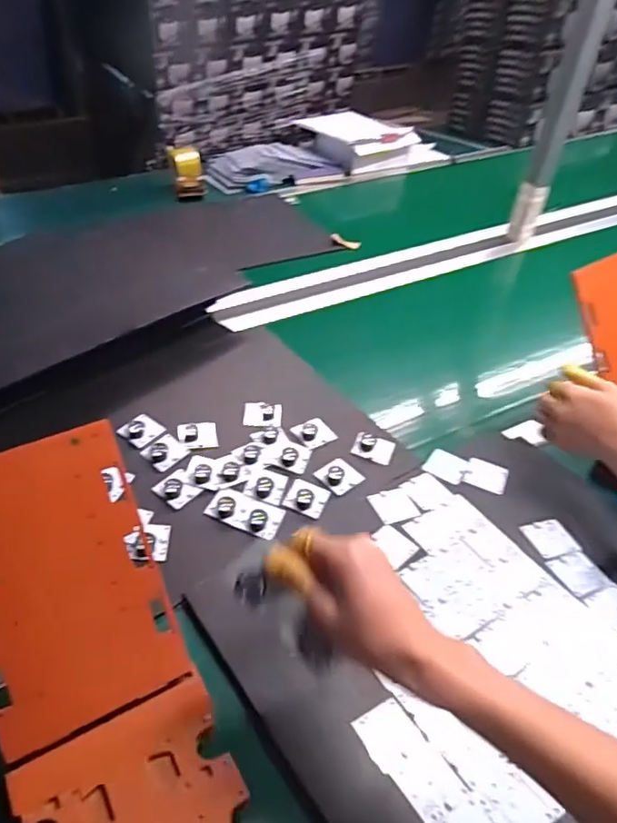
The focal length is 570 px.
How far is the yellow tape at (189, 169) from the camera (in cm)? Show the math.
Endpoints: (183, 146), (191, 198)
Real span ≈ 13.9 cm
Apparent span = √((191 − 183)² + (198 − 146)²) = 53 px
Depth = focal length × real span ÷ apparent span = 570 × 13.9 ÷ 53 = 149.5 cm
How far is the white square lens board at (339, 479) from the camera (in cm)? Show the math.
Endpoints: (313, 473), (364, 477)
Real span ≈ 6.7 cm
Apparent span = √((364 − 313)² + (477 − 473)²) = 51 px
Depth = focal length × real span ÷ apparent span = 570 × 6.7 ÷ 51 = 74.9 cm
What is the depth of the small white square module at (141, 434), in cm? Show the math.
Endpoints: (116, 432), (166, 429)
Real span ≈ 6.7 cm
Apparent span = √((166 − 116)² + (432 − 429)²) = 50 px
Depth = focal length × real span ÷ apparent span = 570 × 6.7 ÷ 50 = 76.4 cm
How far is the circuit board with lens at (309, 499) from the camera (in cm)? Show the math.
Endpoints: (288, 489), (325, 506)
Real span ≈ 5.0 cm
Apparent span = √((325 − 288)² + (506 − 489)²) = 41 px
Depth = focal length × real span ÷ apparent span = 570 × 5.0 ÷ 41 = 69.5 cm
